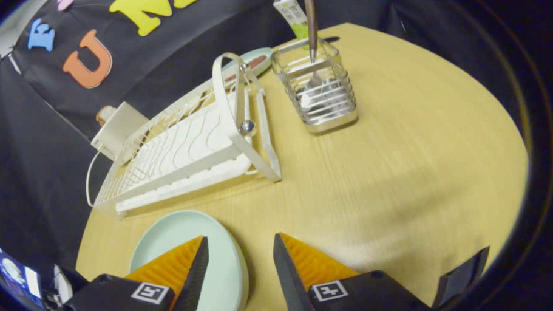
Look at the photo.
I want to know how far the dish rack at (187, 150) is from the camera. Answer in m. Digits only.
0.339
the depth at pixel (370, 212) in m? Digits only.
0.154
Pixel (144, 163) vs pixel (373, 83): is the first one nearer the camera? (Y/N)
N
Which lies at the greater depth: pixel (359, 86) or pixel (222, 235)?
pixel (359, 86)
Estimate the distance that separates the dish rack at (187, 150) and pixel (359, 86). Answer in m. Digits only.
0.327
